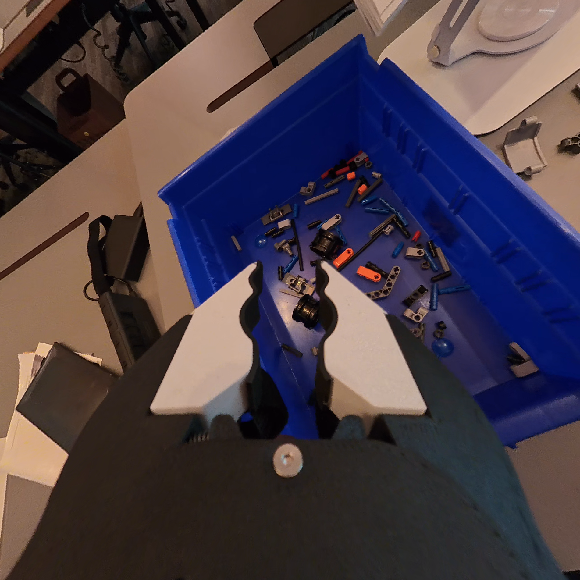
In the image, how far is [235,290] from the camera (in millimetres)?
107

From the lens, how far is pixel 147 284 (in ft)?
1.266

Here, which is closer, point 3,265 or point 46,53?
point 3,265

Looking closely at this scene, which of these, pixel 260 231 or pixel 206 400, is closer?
pixel 206 400

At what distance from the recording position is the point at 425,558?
38mm

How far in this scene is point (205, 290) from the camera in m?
0.204

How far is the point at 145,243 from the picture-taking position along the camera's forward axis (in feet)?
1.286

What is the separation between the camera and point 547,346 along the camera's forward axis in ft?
0.547

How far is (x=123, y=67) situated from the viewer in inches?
74.16

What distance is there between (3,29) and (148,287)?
5.726ft

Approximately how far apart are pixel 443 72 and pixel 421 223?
17.2 cm

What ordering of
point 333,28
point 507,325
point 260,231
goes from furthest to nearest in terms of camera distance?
point 333,28 → point 260,231 → point 507,325

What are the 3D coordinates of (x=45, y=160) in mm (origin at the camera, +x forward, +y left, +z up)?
(1942, 1943, 1027)

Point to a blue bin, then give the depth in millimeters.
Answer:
(440,139), 163 millimeters

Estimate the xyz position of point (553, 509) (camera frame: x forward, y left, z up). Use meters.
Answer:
(0.174, -0.186, -0.155)

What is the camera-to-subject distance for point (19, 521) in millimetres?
385

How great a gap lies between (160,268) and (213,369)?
317 mm

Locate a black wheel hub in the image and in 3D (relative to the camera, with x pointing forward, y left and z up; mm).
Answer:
(306, 311), at (231, -15, -20)

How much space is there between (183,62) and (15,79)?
1.614 metres
